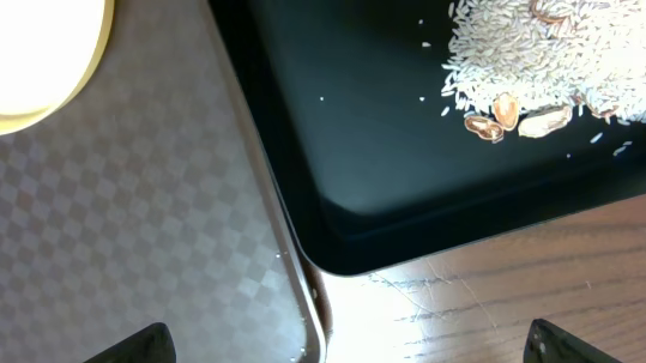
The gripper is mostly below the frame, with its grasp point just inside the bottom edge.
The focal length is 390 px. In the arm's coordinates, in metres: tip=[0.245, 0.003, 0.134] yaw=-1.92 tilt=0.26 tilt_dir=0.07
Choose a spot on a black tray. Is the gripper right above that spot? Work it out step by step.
Black tray: at (399, 189)
Where the gripper would land: (369, 227)
Offset right in the picture ≈ 0.018 m
Offset up in the picture ≈ 0.023 m
Picture right, in the arm's axes = (cos(yaw), sin(yaw)) = (cos(-1.92), sin(-1.92)) = (-0.342, -0.940)
Picture up, in the arm's axes = (-sin(yaw), cos(yaw)) = (0.940, -0.342)
Move = offset right · picture right + offset up · picture up = 0.018 · (-0.342, -0.940) + 0.023 · (0.940, -0.342) = (0.015, -0.025) m
Target = tip + move = (0.245, 0.003) + (0.015, -0.025) = (0.260, -0.022) m
Distance to move = √(0.015² + (-0.025)²) = 0.029 m
Lined up (within 0.02 m)? 0.029 ≥ 0.02, so no
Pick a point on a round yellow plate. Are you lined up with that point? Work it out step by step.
Round yellow plate: at (35, 41)
Where the gripper would land: (369, 227)
Offset right in the picture ≈ -0.202 m
Offset up in the picture ≈ 0.111 m
Picture right, in the arm's axes = (cos(yaw), sin(yaw)) = (cos(-1.92), sin(-1.92)) = (-0.342, -0.940)
Picture up, in the arm's axes = (-sin(yaw), cos(yaw)) = (0.940, -0.342)
Move = offset right · picture right + offset up · picture up = -0.202 · (-0.342, -0.940) + 0.111 · (0.940, -0.342) = (0.173, 0.152) m
Target = tip + move = (0.245, 0.003) + (0.173, 0.152) = (0.418, 0.155) m
Distance to move = √(0.173² + 0.152²) = 0.230 m
Lined up (within 0.02 m)? 0.230 ≥ 0.02, so no
